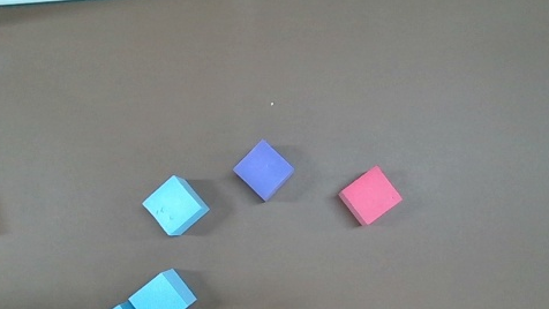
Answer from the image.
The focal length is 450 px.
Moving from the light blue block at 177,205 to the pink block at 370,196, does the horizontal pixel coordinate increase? yes
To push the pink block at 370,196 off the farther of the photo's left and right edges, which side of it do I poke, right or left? right
